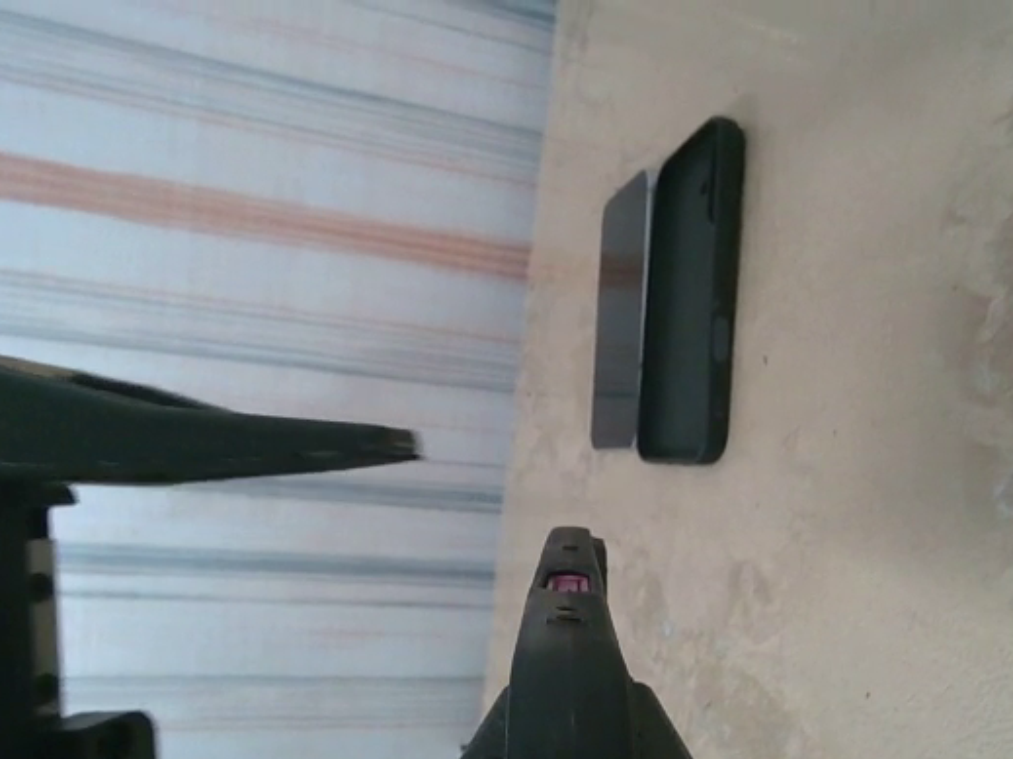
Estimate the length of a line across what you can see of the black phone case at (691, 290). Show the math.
Actual size: about 15.2 cm
Edges: (681, 463), (701, 126)
Size in the image = sqrt((701 - 681)^2 + (463 - 126)^2) = 338 px
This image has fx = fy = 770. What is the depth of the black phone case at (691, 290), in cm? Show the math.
Distance = focal length * actual size / size in the image = 770 * 15.2 / 338 = 34.6 cm
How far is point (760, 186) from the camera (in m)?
0.310
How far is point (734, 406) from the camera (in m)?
0.316
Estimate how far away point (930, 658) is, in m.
0.207
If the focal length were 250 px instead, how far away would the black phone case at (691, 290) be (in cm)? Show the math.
Distance = focal length * actual size / size in the image = 250 * 15.2 / 338 = 11.2 cm
